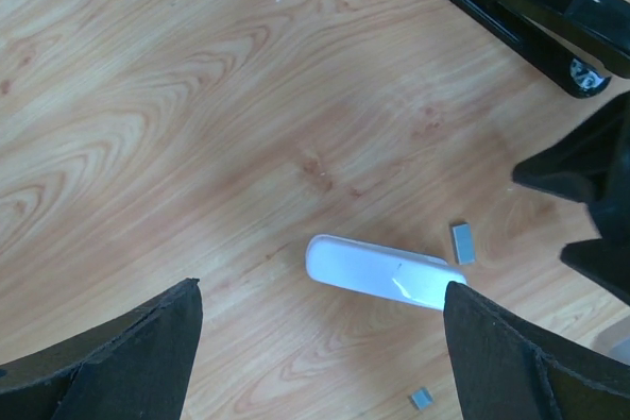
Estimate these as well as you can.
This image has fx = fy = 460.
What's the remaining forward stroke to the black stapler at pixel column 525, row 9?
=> 210 mm
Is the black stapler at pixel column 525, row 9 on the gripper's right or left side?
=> right
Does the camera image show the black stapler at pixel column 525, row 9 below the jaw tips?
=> no
